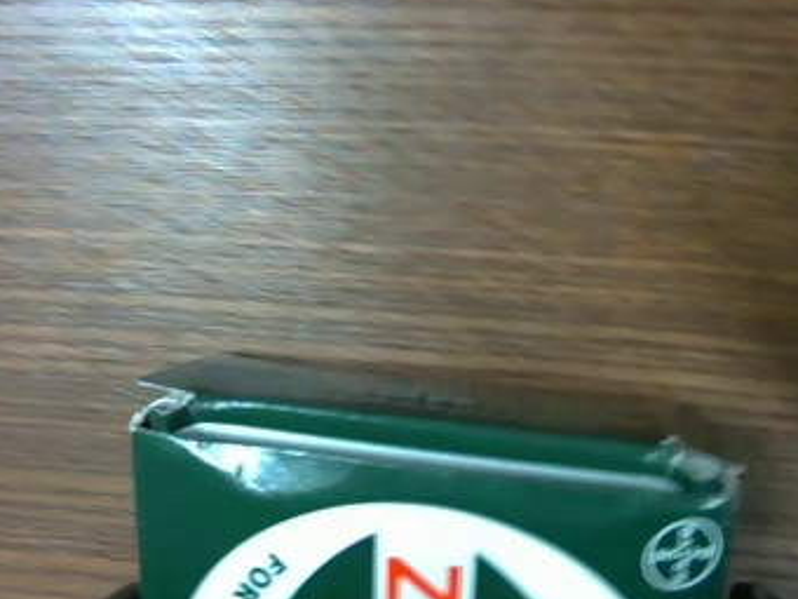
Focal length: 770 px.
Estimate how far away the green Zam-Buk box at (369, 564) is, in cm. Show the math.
Physical size ≈ 5.8 cm
Edge pixels: (141, 564), (724, 564)
Apparent size = 724 - 141 = 583 px
Distance from the camera = focal length * physical size / apparent size = 770 * 5.8 / 583 = 7.7 cm
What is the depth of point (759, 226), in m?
0.09
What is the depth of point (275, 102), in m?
0.10
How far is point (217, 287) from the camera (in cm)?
10.3
